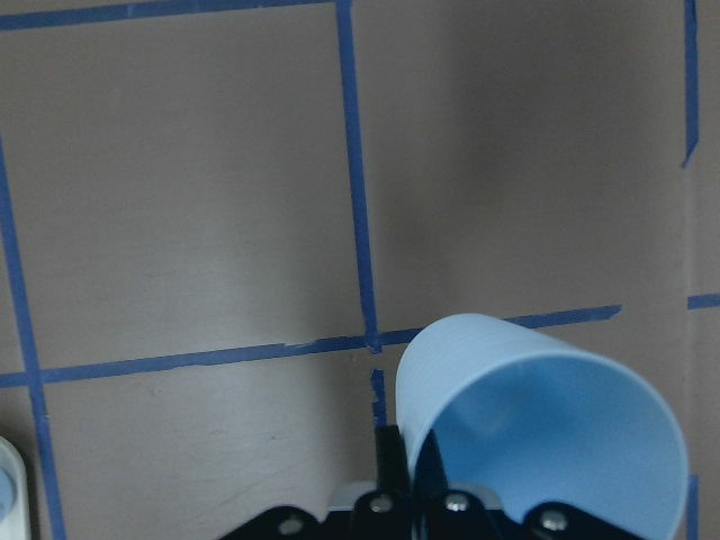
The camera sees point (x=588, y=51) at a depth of 365 millimetres.
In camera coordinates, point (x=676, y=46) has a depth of 369 millimetres.
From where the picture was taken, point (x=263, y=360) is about 376 millimetres away.
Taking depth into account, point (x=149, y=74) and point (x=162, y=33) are 29 millimetres apart.
